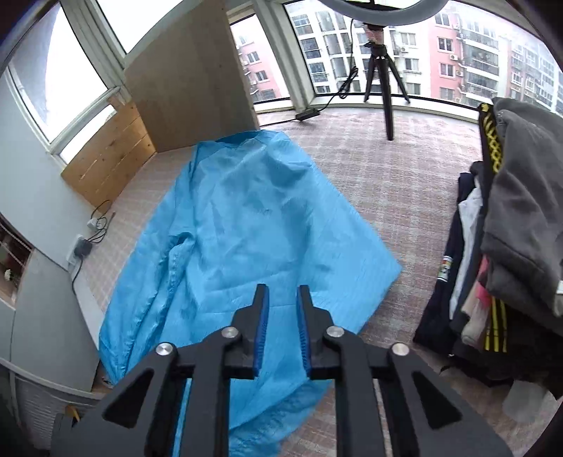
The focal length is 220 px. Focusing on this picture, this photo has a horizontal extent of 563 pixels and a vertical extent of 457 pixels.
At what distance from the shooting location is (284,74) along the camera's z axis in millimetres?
440

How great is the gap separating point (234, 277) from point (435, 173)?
1.202 feet

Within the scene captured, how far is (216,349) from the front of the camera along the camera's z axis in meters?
0.065

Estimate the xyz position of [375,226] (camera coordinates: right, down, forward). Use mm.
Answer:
(132, -9, 281)

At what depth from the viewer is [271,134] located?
44.2 centimetres

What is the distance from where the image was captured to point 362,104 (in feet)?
1.506

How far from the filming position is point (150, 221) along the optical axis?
431 millimetres

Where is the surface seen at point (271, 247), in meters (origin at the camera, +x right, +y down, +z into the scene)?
(-0.012, 0.020, 0.295)

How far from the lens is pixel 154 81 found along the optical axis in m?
0.482

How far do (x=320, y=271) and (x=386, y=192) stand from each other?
18.1 cm

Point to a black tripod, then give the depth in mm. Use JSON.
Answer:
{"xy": [383, 77], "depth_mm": 290}

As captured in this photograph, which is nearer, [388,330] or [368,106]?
[388,330]

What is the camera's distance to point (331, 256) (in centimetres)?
22.7

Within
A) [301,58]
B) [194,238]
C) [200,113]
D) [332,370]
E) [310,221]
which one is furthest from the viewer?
[200,113]

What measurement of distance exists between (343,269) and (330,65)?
0.501 metres

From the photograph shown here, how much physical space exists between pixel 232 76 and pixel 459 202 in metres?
0.520

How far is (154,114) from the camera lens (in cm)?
60.0

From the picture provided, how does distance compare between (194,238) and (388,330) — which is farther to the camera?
(194,238)

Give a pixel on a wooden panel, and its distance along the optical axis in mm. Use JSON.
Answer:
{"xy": [190, 81], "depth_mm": 447}
